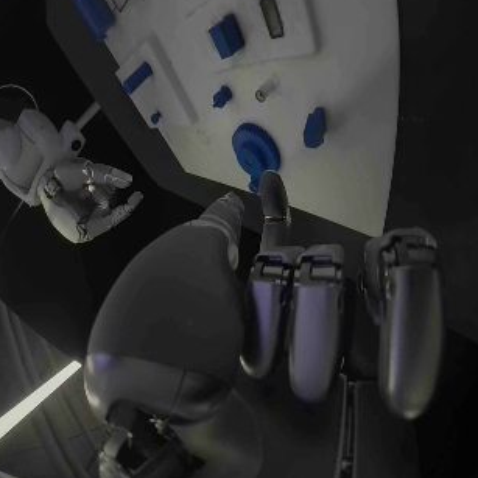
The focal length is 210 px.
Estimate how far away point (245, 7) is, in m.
0.119
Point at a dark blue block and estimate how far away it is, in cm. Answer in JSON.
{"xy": [228, 39], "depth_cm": 13.4}
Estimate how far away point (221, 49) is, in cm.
13.9
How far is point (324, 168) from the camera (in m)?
0.200
